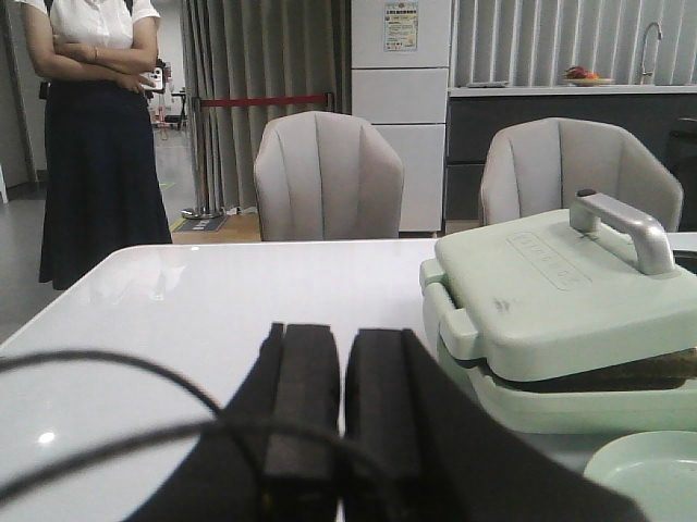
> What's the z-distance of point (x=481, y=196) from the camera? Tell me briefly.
I'd say 1299 mm.
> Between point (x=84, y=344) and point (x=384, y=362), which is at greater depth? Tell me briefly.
Probably point (x=84, y=344).
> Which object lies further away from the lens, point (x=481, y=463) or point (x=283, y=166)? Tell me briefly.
Point (x=283, y=166) sits farther back.
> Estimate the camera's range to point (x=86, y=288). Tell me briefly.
Approximately 731 mm.
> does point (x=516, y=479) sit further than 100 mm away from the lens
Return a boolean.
false
